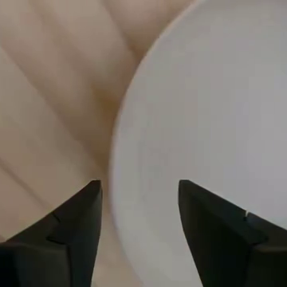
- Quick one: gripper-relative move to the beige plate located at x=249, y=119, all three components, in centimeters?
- 8.0 cm right; 0.8 cm up; 8.1 cm forward
